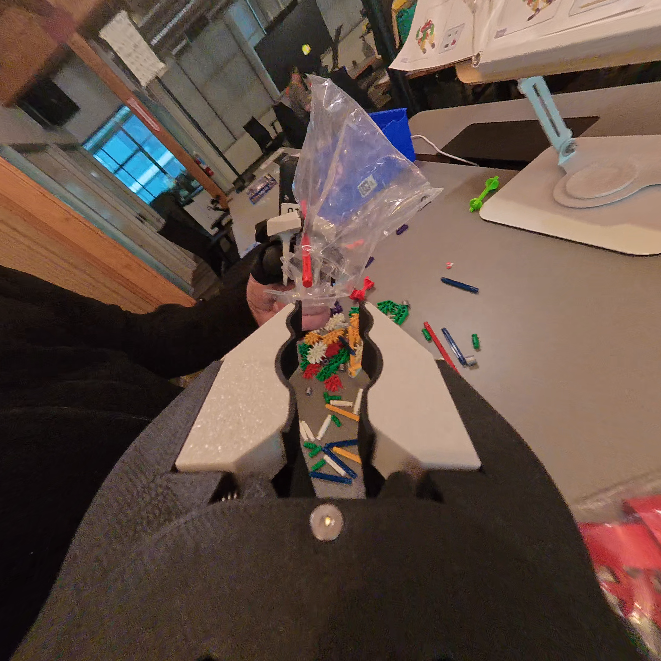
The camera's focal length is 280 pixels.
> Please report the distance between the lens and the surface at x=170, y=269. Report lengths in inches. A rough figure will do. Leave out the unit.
177
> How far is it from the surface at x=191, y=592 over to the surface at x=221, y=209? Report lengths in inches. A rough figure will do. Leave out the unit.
128
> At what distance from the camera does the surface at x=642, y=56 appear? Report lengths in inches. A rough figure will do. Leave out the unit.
8
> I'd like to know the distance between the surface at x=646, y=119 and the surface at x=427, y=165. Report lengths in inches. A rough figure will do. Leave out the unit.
13
